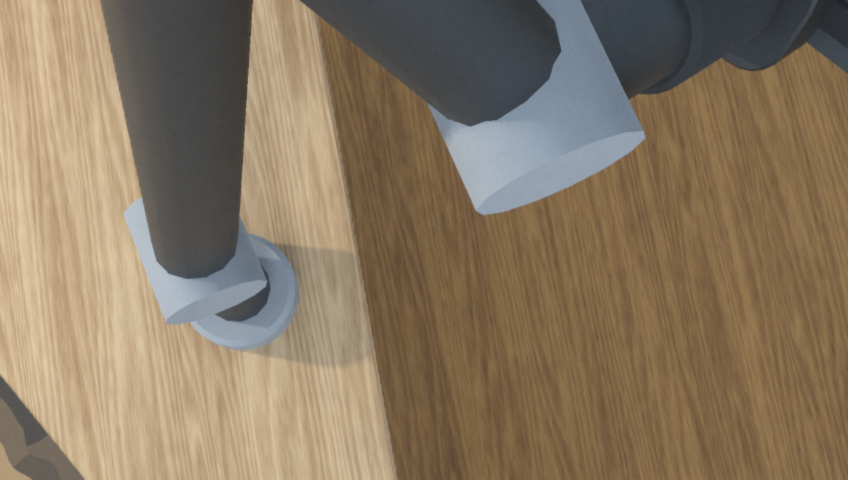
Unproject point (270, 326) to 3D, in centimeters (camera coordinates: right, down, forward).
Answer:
(-10.5, 5.9, 83.3)

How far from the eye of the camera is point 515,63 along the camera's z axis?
14.17 inches

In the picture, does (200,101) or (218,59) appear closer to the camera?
(218,59)

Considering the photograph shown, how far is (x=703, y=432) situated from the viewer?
153.5 cm

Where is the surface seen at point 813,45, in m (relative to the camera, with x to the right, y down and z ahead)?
(0.166, -0.083, 0.517)

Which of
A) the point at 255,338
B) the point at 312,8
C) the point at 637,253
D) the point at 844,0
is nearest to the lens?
the point at 312,8

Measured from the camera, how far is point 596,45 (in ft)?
1.28

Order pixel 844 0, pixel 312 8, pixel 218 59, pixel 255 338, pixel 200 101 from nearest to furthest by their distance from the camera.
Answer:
1. pixel 312 8
2. pixel 218 59
3. pixel 200 101
4. pixel 844 0
5. pixel 255 338

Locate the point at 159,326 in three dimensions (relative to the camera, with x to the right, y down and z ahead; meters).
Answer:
(-0.189, 0.062, 0.869)

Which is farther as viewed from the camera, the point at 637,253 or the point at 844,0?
the point at 637,253

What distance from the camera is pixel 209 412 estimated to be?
0.86 metres

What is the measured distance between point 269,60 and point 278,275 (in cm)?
17.2

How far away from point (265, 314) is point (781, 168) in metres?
0.97

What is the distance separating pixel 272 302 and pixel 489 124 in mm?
482

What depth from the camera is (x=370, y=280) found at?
1572 mm

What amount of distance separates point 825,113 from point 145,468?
43.37 inches

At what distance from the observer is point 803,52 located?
1.63m

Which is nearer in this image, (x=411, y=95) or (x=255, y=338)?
(x=255, y=338)

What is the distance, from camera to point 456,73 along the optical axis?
35.1 cm

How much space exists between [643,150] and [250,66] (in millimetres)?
814

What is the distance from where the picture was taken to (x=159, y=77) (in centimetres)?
38.3

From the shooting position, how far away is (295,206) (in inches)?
34.82

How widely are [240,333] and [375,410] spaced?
11.0 centimetres
